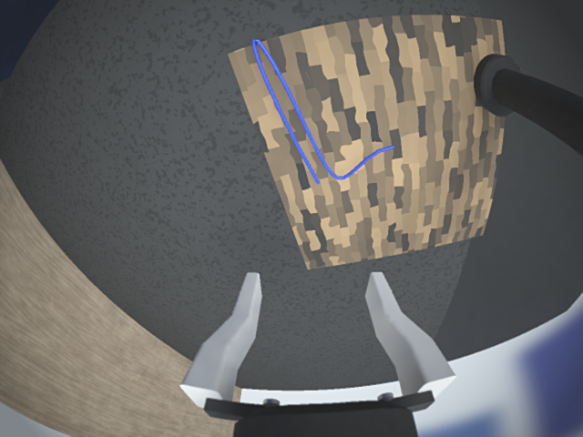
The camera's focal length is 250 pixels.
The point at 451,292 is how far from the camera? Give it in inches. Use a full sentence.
The distance from the camera to the point at 451,292 is 20.4 inches.
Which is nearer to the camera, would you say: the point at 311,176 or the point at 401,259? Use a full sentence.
Measured from the camera, the closer of the point at 311,176 and the point at 401,259 is the point at 311,176.
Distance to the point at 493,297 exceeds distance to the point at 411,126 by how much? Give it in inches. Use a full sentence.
Relative to the point at 411,126, the point at 493,297 is further back by 61.9 inches.
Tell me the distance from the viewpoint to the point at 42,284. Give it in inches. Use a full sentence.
The camera is separated from the point at 42,284 by 17.3 inches.
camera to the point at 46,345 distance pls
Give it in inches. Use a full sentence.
In camera coordinates, the point at 46,345 has a depth of 15.2 inches.
